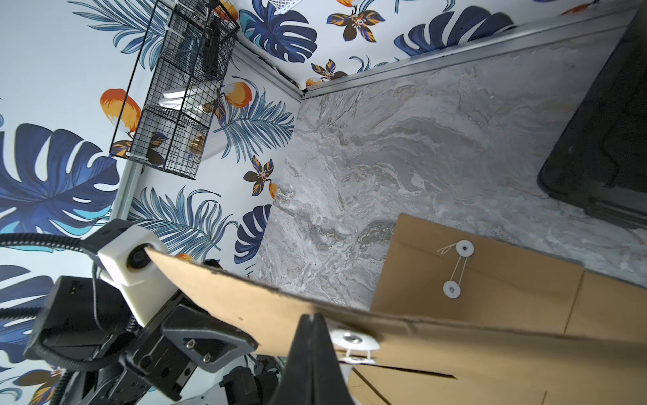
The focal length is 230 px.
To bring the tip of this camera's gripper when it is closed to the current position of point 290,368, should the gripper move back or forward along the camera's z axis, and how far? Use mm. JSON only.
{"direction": "back", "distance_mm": 29}

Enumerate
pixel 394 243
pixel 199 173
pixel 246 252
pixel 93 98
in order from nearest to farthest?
pixel 394 243 < pixel 93 98 < pixel 199 173 < pixel 246 252

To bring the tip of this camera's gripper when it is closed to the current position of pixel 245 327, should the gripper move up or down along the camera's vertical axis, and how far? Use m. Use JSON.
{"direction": "down", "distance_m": 0.036}

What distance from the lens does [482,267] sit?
1.125 ft

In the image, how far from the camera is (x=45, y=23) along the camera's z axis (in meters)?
0.43

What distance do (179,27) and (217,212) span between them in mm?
460

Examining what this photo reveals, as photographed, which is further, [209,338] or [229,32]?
[229,32]

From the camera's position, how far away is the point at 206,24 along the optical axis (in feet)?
1.65

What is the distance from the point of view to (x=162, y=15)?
0.54 m

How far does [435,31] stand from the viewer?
0.46 m

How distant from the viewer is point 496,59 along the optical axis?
0.40 metres

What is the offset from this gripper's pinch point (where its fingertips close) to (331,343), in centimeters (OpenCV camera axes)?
(0.5, -0.6, -2.0)

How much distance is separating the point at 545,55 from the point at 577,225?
246 mm

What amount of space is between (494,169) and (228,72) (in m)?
0.70

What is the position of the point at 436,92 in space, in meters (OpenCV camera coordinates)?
(0.250, -0.199, 0.457)

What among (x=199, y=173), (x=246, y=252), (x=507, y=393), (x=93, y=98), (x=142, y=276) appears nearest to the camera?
(x=142, y=276)

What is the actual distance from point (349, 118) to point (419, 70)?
18.8 cm

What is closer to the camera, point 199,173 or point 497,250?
point 497,250

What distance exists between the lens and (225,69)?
53.1 centimetres

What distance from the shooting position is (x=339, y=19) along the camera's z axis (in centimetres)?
49.8

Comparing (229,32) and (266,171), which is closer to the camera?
(229,32)

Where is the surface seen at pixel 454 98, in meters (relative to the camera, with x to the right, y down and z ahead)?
(0.269, -0.178, 0.431)

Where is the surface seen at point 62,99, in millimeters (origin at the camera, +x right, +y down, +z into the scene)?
(-511, -188, 460)

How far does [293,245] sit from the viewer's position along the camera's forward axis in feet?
2.13

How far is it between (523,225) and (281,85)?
2.377ft

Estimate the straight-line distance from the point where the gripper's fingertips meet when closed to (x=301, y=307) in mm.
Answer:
9

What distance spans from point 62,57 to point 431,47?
0.77 meters
